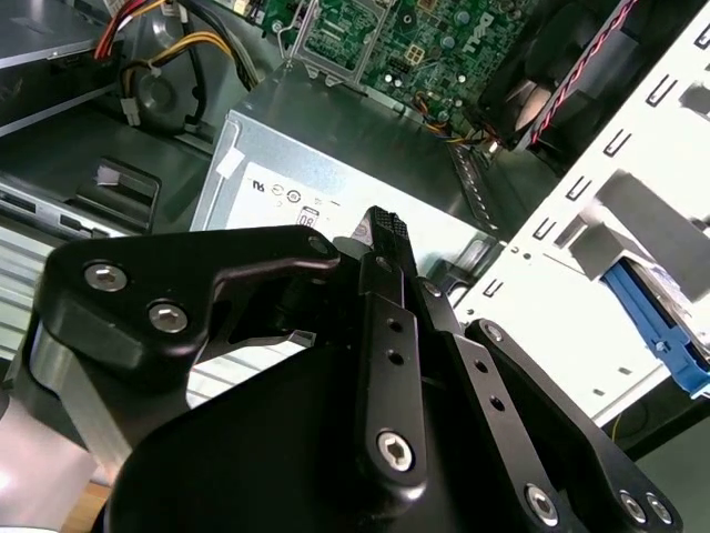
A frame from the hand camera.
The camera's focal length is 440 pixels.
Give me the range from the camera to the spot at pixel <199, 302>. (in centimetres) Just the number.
7.8
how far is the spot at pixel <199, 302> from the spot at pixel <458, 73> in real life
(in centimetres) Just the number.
27.5
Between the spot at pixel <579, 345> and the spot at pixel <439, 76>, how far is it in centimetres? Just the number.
32.1
